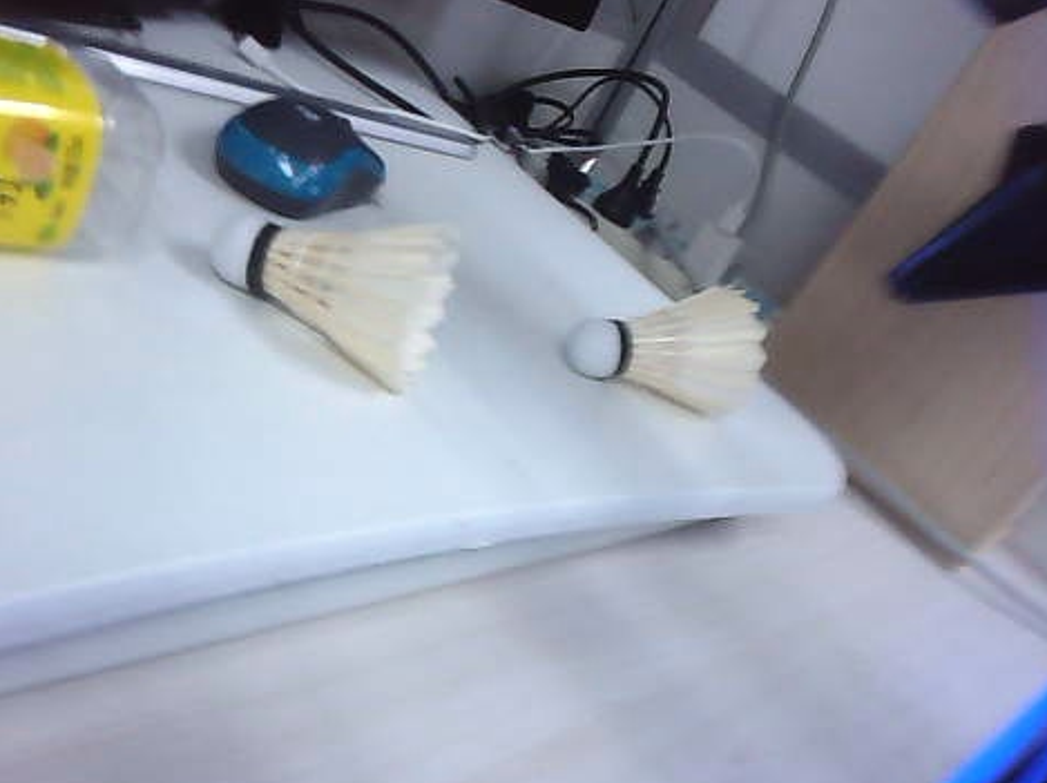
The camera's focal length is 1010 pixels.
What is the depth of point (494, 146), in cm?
70.1
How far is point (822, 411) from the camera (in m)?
0.71
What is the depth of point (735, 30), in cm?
87.4
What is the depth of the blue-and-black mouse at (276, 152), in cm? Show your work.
Physical span ≈ 7.5 cm
Edges: (222, 132), (375, 189)
Apparent span = sqrt((375 - 222)^2 + (189 - 132)^2) = 163 px
Depth = focal length * physical span / apparent span = 1010 * 7.5 / 163 = 46.5 cm
